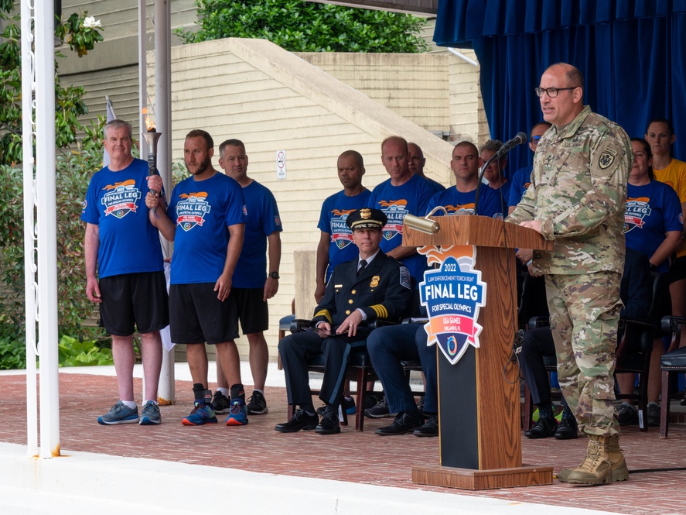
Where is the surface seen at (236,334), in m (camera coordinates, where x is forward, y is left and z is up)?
(16.57, 0.76, -0.55)

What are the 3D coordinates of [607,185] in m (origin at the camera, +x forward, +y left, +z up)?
(10.45, -1.19, 0.32)

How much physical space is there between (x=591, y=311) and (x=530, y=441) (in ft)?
12.7

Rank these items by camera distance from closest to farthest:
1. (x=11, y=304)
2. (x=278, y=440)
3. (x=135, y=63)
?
(x=278, y=440)
(x=11, y=304)
(x=135, y=63)

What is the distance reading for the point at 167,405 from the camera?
63.6ft

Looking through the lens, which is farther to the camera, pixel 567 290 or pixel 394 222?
pixel 394 222

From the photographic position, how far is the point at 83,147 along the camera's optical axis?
3197 centimetres

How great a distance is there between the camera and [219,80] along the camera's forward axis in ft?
100

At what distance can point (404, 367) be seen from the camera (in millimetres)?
15194

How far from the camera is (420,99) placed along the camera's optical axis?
35398 mm

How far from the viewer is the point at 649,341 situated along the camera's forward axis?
1493 cm

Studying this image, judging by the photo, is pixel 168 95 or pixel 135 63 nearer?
pixel 168 95

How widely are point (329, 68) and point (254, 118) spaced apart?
5440 mm

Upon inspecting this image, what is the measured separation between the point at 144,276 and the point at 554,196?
609 centimetres

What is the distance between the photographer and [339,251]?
17812 mm

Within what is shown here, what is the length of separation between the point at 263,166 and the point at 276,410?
11.4 metres

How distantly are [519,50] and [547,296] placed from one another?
34.8 feet

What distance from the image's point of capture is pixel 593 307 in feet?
34.4

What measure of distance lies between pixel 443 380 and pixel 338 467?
1566 millimetres

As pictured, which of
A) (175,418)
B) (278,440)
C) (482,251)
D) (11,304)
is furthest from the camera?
(11,304)

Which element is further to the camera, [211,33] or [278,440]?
[211,33]

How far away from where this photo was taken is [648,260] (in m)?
15.5

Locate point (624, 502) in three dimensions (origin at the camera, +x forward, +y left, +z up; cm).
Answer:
(937, -113, -99)
